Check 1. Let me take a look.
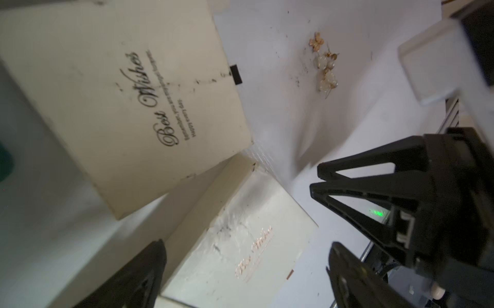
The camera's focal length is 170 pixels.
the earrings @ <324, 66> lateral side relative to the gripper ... right
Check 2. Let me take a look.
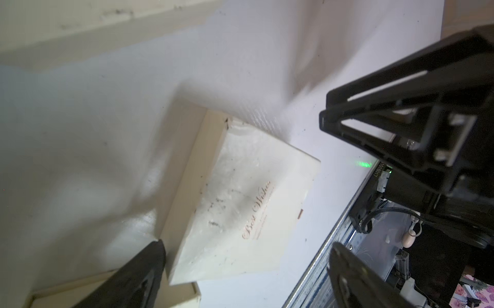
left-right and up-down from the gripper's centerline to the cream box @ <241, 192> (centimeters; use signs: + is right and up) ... (0, 2)
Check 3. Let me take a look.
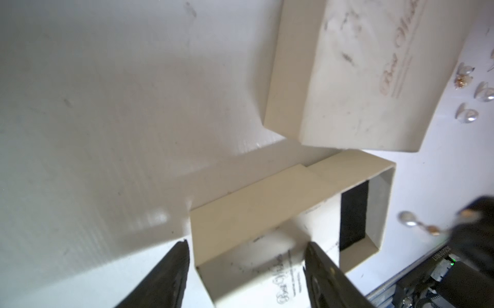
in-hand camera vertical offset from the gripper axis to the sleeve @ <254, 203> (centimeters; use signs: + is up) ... 2
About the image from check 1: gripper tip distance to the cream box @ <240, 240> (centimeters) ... 2
